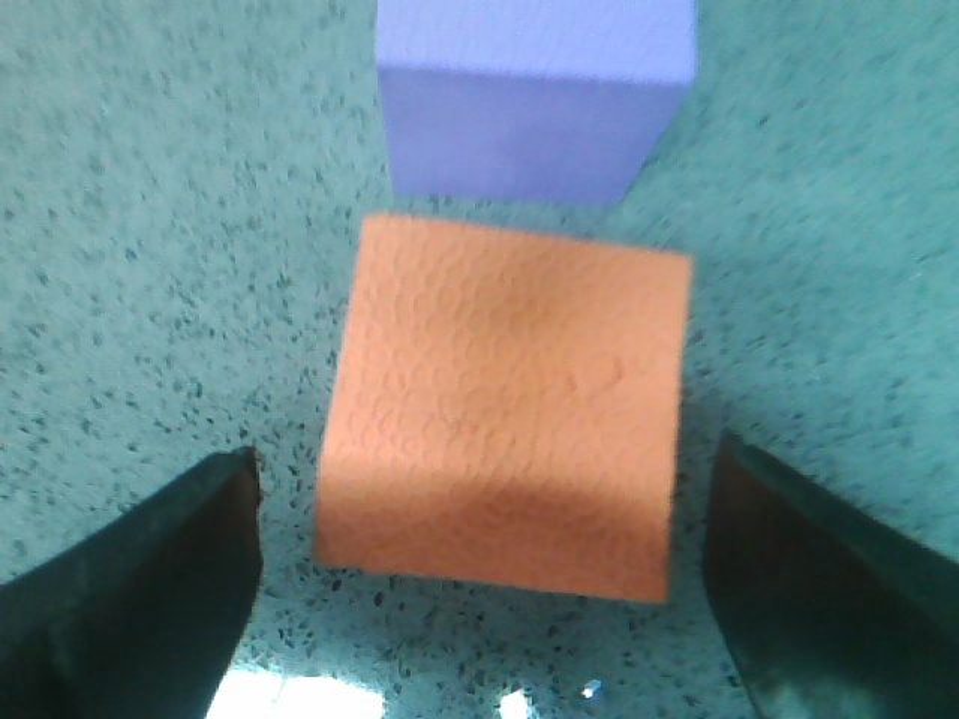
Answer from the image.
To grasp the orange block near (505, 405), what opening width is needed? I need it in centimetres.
5.8 centimeters
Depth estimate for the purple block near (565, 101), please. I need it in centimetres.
14.4 centimeters
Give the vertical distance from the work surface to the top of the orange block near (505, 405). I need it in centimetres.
6.2 centimeters
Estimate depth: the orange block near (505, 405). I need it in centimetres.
12.4 centimeters
